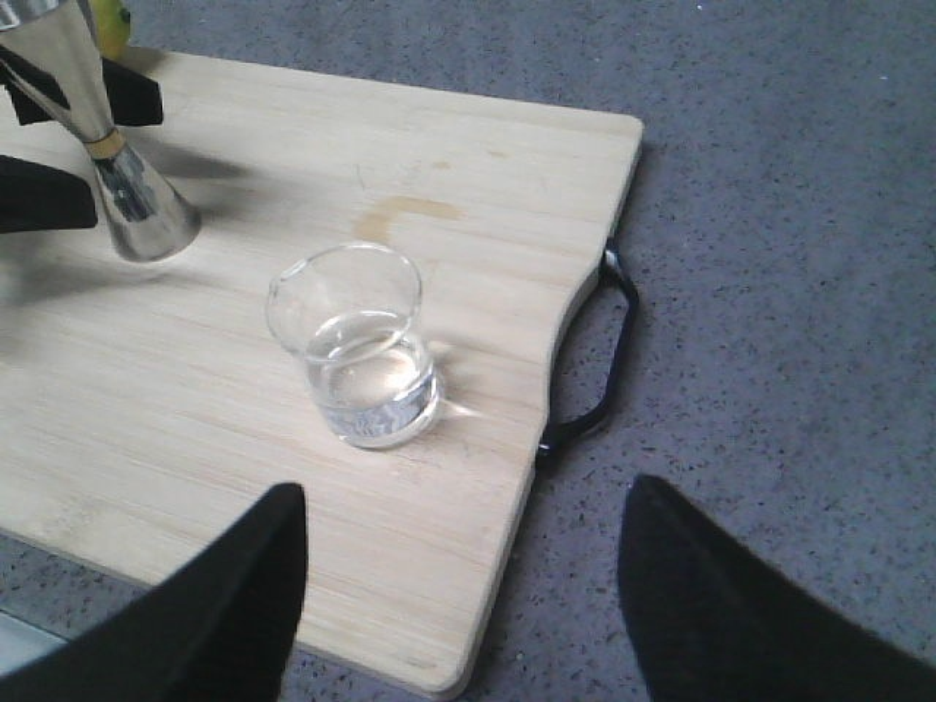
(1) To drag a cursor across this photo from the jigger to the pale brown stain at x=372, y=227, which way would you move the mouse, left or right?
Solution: Right
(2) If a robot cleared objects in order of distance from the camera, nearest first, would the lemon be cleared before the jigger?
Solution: No
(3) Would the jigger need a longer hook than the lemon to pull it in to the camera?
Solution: No
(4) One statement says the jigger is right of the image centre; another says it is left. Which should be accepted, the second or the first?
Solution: The second
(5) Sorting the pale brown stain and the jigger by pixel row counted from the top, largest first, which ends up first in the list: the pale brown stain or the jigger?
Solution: The pale brown stain
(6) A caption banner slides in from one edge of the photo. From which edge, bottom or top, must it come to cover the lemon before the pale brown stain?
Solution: Top
